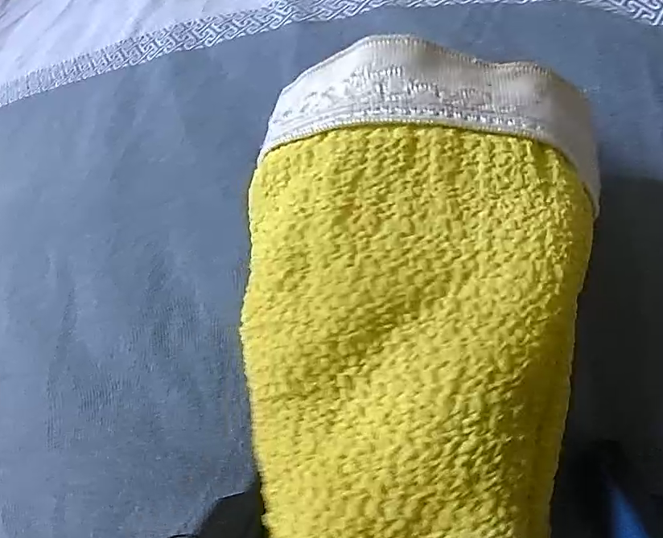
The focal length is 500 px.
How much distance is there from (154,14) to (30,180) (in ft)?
0.39

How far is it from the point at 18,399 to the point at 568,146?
174 millimetres

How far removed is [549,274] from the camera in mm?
77

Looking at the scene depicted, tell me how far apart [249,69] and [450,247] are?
14.1 cm

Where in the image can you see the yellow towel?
[412, 359]

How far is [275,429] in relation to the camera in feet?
0.28

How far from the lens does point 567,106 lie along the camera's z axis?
0.305 feet

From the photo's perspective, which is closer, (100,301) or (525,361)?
(525,361)

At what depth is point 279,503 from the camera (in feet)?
0.27

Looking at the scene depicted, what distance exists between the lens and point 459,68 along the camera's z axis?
9.6 centimetres

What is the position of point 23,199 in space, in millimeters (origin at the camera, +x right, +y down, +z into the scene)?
(-140, -34, 192)

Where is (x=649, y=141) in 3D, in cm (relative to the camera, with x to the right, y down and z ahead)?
(9.4, -4.2, 12.7)

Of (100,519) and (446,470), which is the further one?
(100,519)

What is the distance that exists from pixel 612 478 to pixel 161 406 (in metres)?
0.11

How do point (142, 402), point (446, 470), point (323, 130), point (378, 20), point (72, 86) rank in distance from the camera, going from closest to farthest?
point (446, 470) → point (323, 130) → point (142, 402) → point (378, 20) → point (72, 86)

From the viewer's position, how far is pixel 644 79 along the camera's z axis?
140 mm

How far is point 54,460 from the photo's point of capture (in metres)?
0.13

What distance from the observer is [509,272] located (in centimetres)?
7.8
